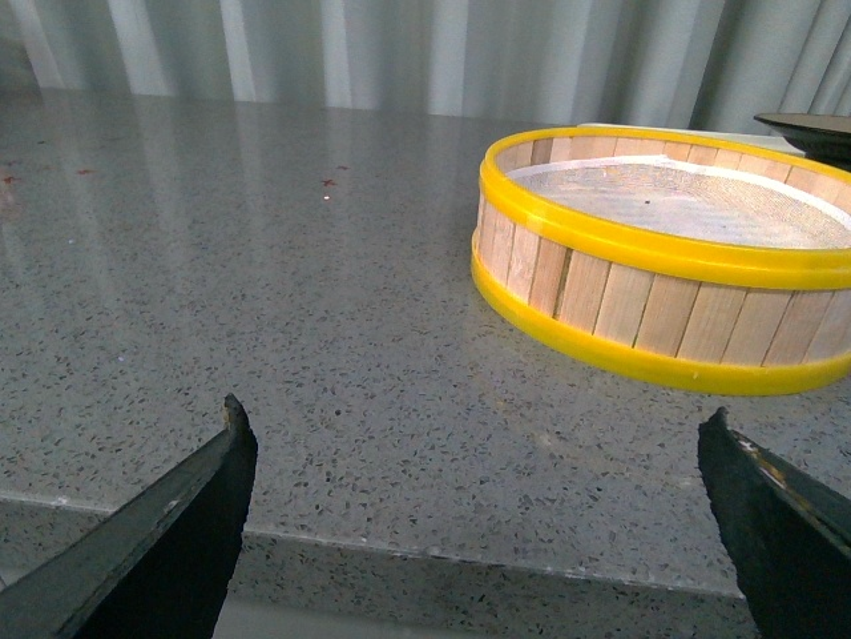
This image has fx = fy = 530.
### Find the left/right offset of the basket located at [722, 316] relative to the tips of the gripper.
[A] 110 mm to the right
[B] 110 mm to the left
A

### How far should I advance the hand so its fingertips are level with the basket?
[A] 27 mm
[B] 54 mm
[C] 107 mm
C

